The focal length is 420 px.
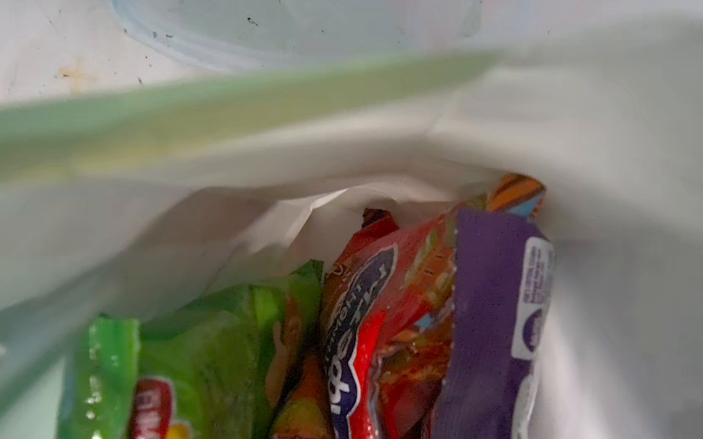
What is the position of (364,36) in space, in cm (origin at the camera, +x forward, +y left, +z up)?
(30.7, -1.2, 11.4)

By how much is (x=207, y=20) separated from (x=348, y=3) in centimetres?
9.5

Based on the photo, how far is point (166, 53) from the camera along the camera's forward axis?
12.53 inches

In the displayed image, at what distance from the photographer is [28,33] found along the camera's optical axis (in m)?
0.328

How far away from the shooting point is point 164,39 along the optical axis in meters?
0.319

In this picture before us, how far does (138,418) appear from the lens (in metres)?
0.093

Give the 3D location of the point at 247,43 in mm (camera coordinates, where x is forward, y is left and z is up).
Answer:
(314, 66, 107)

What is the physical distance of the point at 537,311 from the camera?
0.346 feet

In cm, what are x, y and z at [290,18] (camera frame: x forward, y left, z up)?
(31.2, 3.7, 12.3)

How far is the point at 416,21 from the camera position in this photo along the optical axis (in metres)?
0.304

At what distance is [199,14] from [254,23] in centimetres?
3.6

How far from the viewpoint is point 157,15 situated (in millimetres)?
321

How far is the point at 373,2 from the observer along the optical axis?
1.009 ft

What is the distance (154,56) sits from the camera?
12.56 inches
